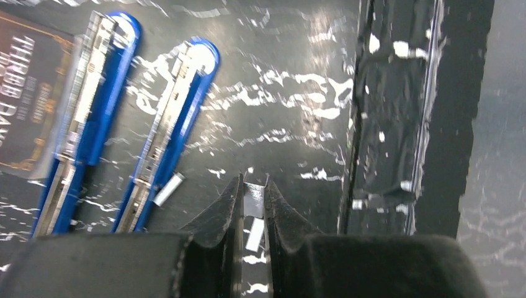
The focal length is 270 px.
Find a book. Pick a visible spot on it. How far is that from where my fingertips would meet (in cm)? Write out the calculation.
Where the fingertips would meet: pixel (253, 183), depth ≈ 14.9 cm
Book: pixel (35, 46), depth ≈ 25.3 cm
Ahead = object depth - fingertip depth = 25.3 - 14.9 = 10.4 cm
Right of the fingertips ≈ -21.0 cm
Down from the fingertips ≈ -11.8 cm
Distance = √(ahead² + right² + down²) = √(10.4² + (-21.0)² + (-11.8)²) = 26.2 cm
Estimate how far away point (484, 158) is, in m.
0.277
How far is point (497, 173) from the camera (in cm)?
27.9
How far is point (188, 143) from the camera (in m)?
0.274
